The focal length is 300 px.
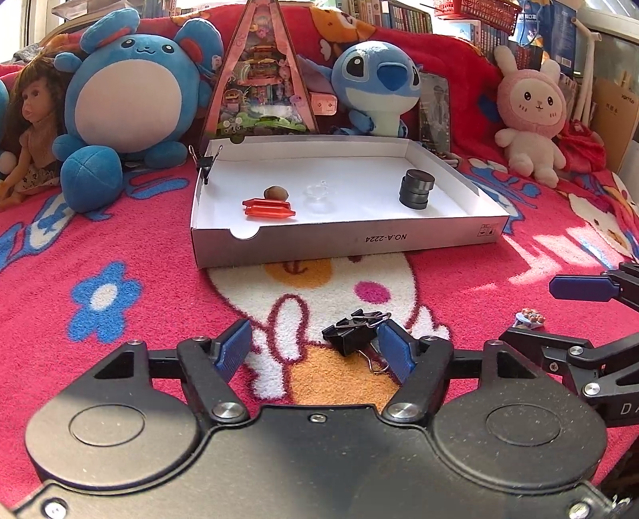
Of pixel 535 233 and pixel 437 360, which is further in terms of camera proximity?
pixel 535 233

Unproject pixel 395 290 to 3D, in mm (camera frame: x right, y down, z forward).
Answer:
(58, 29, 214)

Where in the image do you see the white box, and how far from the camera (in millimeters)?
(348,242), 228 millimeters

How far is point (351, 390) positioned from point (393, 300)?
0.079 metres

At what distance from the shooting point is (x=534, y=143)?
0.463 meters

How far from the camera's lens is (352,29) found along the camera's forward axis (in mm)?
408

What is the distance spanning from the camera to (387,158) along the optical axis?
432 mm

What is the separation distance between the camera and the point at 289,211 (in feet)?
0.880

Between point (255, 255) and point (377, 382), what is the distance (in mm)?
122

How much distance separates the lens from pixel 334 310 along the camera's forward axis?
0.194 meters

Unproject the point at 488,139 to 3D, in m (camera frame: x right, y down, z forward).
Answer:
(0.365, -0.239, 0.531)

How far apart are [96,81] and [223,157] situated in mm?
211

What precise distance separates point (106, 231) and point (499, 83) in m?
0.737

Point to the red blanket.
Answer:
(120, 339)

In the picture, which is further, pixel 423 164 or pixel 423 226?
pixel 423 164

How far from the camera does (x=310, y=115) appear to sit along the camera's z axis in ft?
1.277

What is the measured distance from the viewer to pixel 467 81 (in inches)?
18.98

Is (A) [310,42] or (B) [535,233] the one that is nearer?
(B) [535,233]

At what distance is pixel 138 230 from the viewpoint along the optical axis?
0.240 meters

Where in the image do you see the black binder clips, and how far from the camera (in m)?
(354, 331), 0.163 m
